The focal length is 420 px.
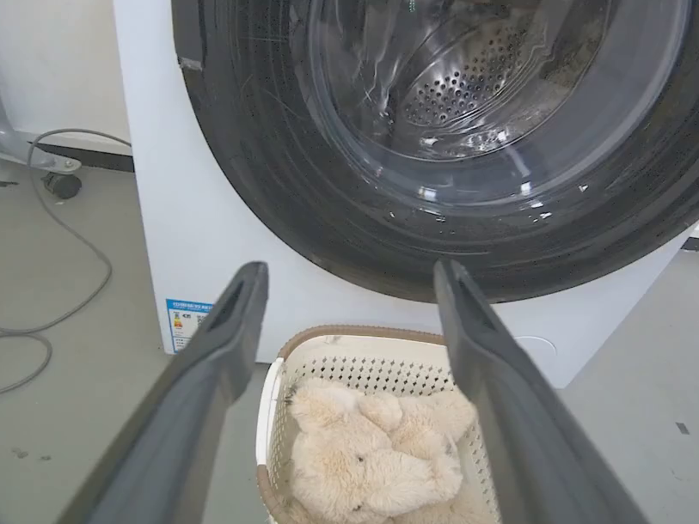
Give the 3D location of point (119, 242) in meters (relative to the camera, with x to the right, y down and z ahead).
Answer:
(-0.445, -0.037, 0.820)

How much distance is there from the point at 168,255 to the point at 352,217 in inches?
8.78

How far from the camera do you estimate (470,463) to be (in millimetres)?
556

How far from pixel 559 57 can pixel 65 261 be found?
2.718 feet

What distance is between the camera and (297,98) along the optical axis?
0.372 metres

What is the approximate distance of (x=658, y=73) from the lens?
35.5 cm

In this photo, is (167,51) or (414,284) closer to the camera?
(167,51)

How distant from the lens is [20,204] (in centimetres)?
86.8

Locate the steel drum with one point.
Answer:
(475, 78)

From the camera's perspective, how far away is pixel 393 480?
406 mm

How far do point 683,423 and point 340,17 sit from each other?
2.681 feet

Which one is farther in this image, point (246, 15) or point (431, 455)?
point (431, 455)

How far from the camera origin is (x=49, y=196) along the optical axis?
0.897m

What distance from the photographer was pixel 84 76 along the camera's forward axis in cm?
87.9

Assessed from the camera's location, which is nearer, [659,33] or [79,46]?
[659,33]

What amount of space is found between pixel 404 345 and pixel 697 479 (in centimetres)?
50.9

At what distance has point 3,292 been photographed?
2.257 feet

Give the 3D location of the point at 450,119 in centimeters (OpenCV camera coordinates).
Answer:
(11.0, -15.5, 45.4)
